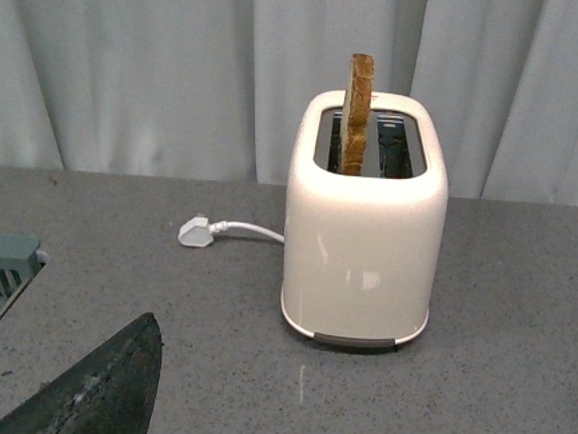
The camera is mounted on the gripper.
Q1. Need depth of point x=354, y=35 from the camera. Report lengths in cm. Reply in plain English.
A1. Somewhere near 61.3 cm.

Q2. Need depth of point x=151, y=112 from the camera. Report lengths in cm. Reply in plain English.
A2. Somewhere near 71.8 cm.

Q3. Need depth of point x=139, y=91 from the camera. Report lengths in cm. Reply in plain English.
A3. Somewhere near 70.5 cm.

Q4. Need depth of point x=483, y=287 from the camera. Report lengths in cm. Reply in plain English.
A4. Somewhere near 54.8 cm.

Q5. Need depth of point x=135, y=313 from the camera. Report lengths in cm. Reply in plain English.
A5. Somewhere near 51.7 cm.

